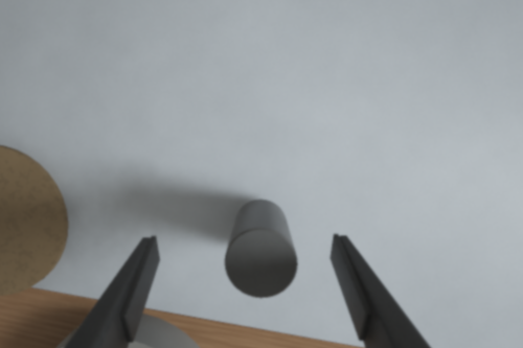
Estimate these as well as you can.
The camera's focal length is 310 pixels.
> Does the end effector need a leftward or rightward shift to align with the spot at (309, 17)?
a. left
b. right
b
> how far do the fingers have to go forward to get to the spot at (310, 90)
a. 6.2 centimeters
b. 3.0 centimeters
a
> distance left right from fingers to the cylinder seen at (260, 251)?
0.7 centimeters to the right
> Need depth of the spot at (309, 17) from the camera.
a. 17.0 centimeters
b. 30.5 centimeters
a
